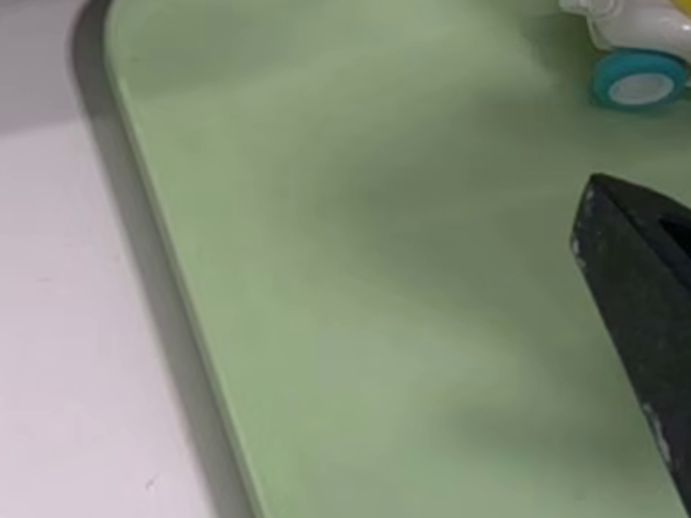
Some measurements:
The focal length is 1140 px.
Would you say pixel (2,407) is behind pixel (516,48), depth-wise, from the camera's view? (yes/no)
no
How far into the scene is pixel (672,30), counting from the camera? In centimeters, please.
35.6 cm from the camera.
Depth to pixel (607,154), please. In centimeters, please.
37.2 cm or so.
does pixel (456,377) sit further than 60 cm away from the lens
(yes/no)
no
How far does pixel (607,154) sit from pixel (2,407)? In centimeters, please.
I'd say 19.8 cm.
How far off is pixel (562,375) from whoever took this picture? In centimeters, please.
33.7 cm.
